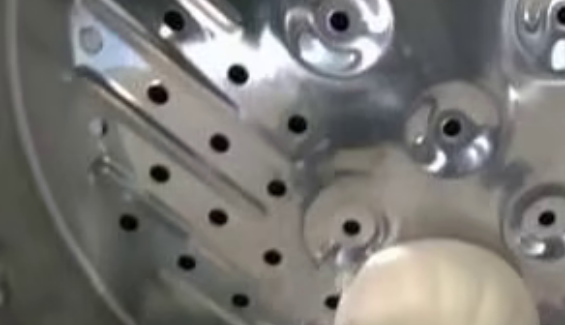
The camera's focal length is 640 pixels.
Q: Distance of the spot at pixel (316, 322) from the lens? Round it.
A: 25 cm.
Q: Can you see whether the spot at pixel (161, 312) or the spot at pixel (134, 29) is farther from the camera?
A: The spot at pixel (161, 312), by depth.
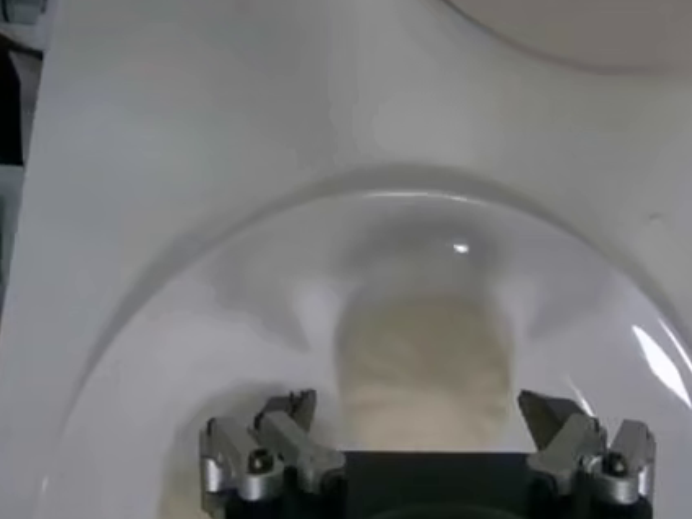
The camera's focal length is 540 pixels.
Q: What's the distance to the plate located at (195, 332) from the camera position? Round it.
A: 25 cm from the camera.
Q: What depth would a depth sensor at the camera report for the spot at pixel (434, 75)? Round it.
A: The spot at pixel (434, 75) sits about 29 cm away.
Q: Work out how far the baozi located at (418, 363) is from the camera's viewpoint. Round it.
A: The camera is 26 cm from the baozi located at (418, 363).
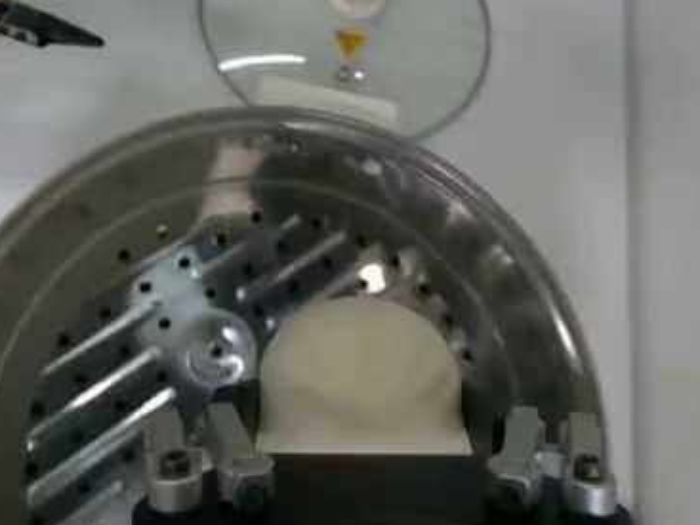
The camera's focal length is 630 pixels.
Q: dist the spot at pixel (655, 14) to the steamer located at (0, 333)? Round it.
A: The distance is about 66 cm.
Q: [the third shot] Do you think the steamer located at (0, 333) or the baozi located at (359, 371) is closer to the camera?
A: the baozi
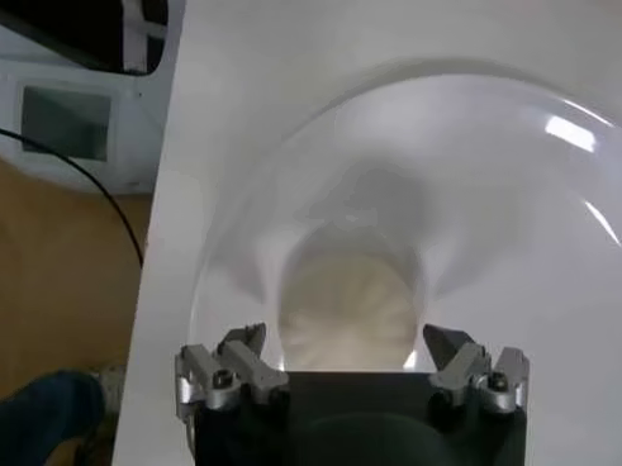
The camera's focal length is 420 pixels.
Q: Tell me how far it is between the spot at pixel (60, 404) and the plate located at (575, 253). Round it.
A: Around 98 cm.
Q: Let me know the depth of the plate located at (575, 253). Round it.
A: Its depth is about 25 cm.
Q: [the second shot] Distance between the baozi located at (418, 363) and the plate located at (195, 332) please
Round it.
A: Roughly 11 cm in a straight line.
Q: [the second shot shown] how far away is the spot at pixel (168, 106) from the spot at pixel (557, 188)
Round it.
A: About 21 cm.
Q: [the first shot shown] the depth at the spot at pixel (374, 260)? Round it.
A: Roughly 23 cm from the viewpoint.
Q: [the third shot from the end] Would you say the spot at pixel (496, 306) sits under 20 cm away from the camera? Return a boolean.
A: False
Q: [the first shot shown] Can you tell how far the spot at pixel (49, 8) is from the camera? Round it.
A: Somewhere near 21 cm.
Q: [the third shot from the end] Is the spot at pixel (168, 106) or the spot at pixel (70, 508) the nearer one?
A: That would be the spot at pixel (70, 508).
